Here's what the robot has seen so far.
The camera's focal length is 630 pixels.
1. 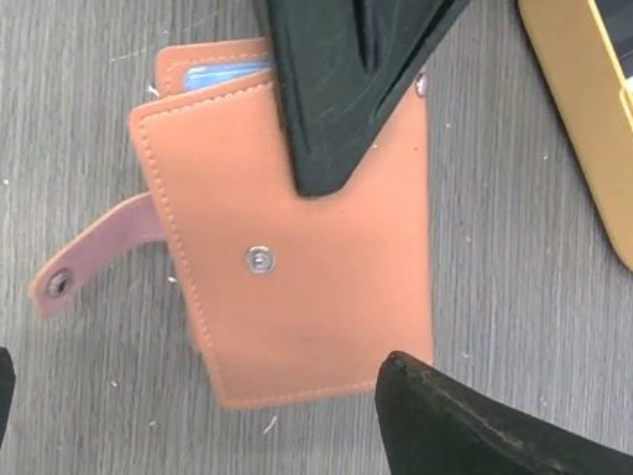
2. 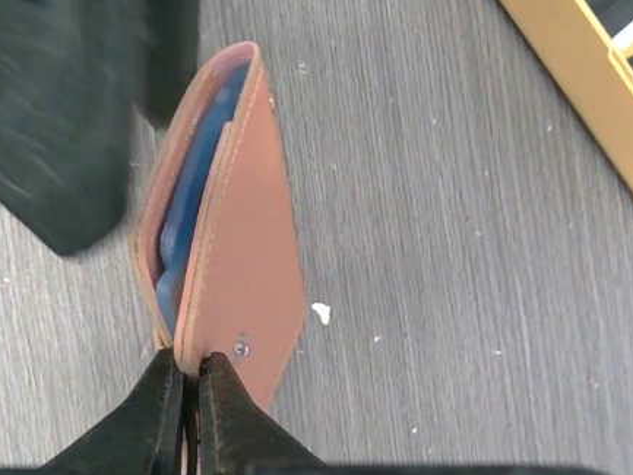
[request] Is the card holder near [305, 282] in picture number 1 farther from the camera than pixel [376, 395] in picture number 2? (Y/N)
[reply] N
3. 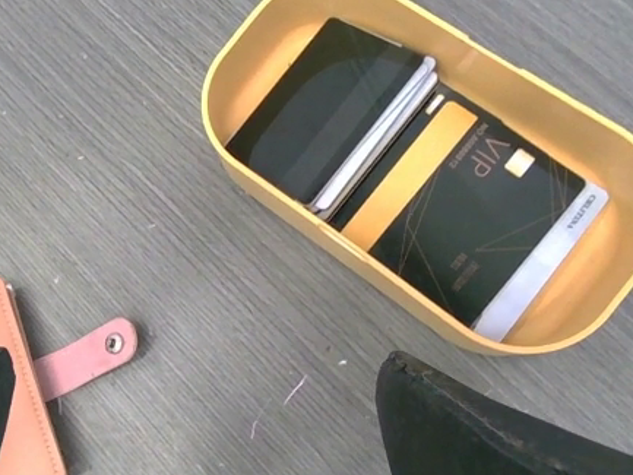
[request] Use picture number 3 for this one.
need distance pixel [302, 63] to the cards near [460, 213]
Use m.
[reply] 0.102 metres
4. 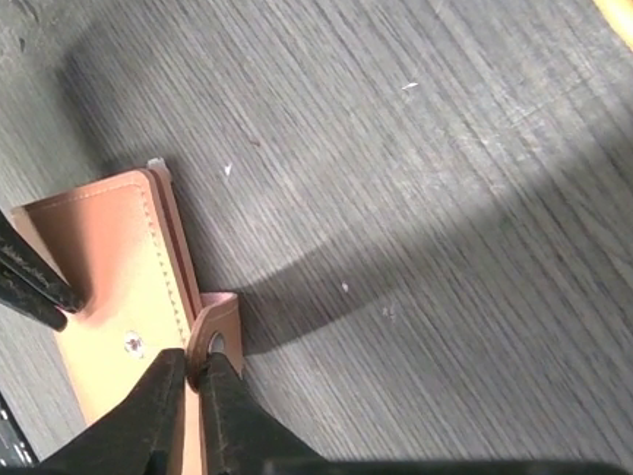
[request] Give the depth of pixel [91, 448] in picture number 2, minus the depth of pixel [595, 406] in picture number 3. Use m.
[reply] -0.207 metres
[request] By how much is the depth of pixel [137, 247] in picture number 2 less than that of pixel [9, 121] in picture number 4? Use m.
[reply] 0.101 metres
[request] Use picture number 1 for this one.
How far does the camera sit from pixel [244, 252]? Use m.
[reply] 0.183 metres
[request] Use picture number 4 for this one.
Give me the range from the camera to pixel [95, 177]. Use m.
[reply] 0.205 metres
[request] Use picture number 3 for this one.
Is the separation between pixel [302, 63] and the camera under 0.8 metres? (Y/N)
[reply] Y
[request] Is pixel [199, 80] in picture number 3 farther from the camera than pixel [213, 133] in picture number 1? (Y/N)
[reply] Y
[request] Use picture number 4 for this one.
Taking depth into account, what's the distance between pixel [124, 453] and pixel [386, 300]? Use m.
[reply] 0.089 metres
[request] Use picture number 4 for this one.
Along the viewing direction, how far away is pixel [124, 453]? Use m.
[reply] 0.079 metres
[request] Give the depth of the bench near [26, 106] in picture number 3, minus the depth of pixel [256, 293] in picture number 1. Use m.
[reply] 0.134 metres
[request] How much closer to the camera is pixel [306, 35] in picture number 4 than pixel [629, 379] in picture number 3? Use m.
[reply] 0.143 metres
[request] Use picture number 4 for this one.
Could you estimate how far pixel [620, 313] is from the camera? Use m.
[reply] 0.130 metres
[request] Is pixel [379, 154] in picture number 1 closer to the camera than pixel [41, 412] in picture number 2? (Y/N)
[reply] Y
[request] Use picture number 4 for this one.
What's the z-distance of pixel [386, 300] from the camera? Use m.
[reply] 0.157 metres
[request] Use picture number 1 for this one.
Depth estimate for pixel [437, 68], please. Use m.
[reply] 0.310 metres
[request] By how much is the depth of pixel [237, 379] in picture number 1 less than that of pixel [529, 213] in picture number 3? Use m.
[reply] 0.096 metres
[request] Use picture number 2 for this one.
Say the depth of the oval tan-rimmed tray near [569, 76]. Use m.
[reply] 0.293 metres
